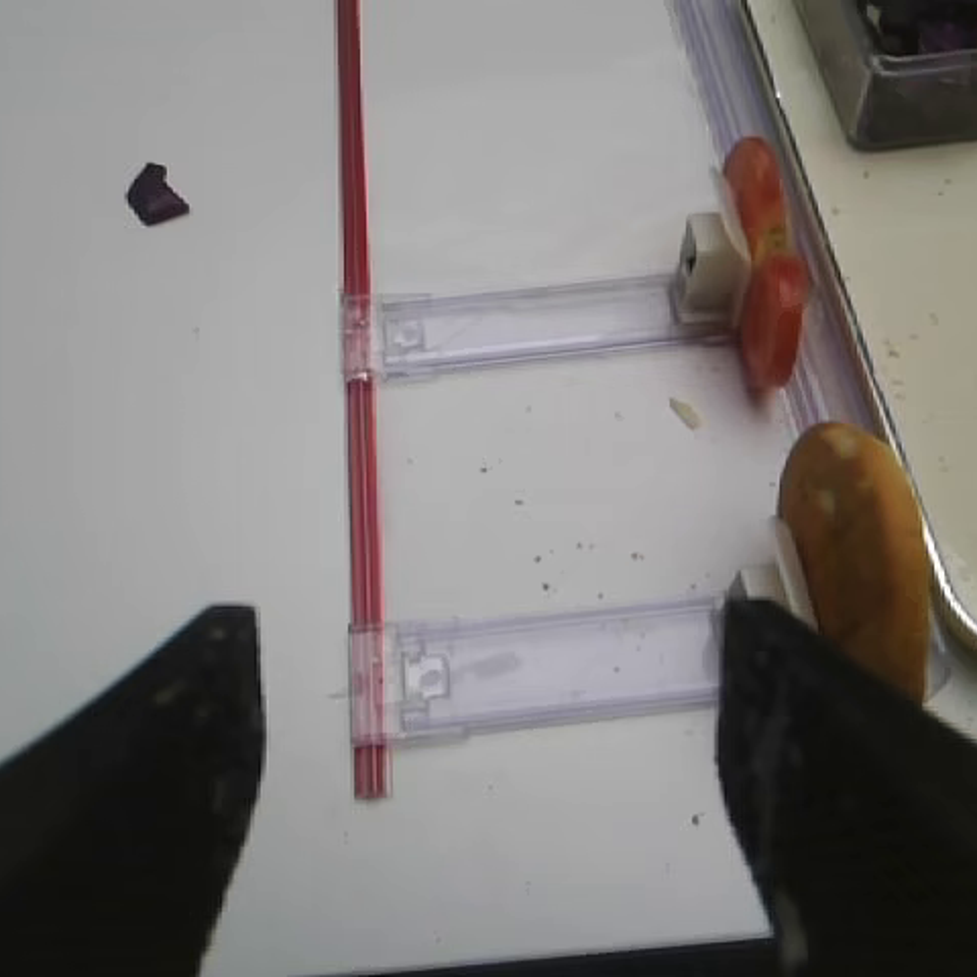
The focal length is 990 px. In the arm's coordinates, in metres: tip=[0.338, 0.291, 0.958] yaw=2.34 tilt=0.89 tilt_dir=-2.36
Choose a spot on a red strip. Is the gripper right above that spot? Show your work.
Red strip: pixel (363, 412)
Where the gripper would land: (496, 873)
Gap right in the picture ≈ -0.049 m
Gap up in the picture ≈ 0.163 m
Picture right, in the arm's axes = (cos(yaw), sin(yaw)) = (cos(2.34), sin(2.34)) = (-0.696, 0.718)
Picture up, in the arm's axes = (-sin(yaw), cos(yaw)) = (-0.718, -0.696)
Move = gap right * picture right + gap up * picture up = -0.049 * (-0.696, 0.718) + 0.163 * (-0.718, -0.696) = (-0.083, -0.149) m
Goal = tip + move = (0.338, 0.291) + (-0.083, -0.149) = (0.255, 0.142) m
Distance to move = sqrt((-0.083)^2 + (-0.149)^2) = 0.171 m
Lined up (within 0.02 m)? 0.171 >= 0.02, so no
